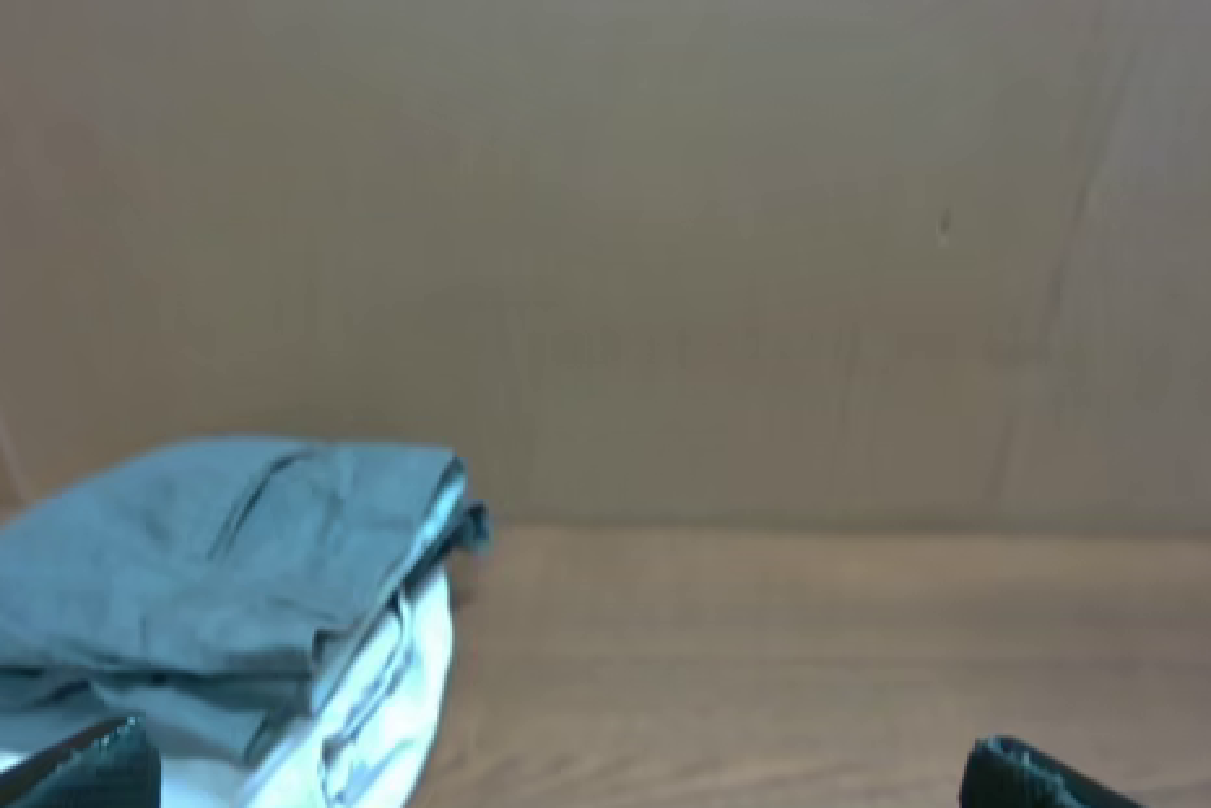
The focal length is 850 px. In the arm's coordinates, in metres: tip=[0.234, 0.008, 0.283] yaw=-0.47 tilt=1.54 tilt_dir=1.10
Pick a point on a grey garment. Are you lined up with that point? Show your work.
Grey garment: pixel (172, 601)
Where the gripper would land if lowered vertically: below the picture
Gap right in the picture ≈ -0.184 m
Gap up in the picture ≈ 0.264 m
Picture right, in the arm's axes = (cos(yaw), sin(yaw)) = (cos(-0.47), sin(-0.47)) = (0.892, -0.453)
Picture up, in the arm's axes = (-sin(yaw), cos(yaw)) = (0.453, 0.892)
Move = gap right × picture right + gap up × picture up = -0.184 × (0.892, -0.453) + 0.264 × (0.453, 0.892) = (-0.045, 0.319) m
Goal = tip + move = (0.234, 0.008) + (-0.045, 0.319) = (0.189, 0.327) m
Length of the move = √((-0.045)² + 0.319²) = 0.322 m
Lined up (within 0.02 m)? 0.322 ≥ 0.02, so no
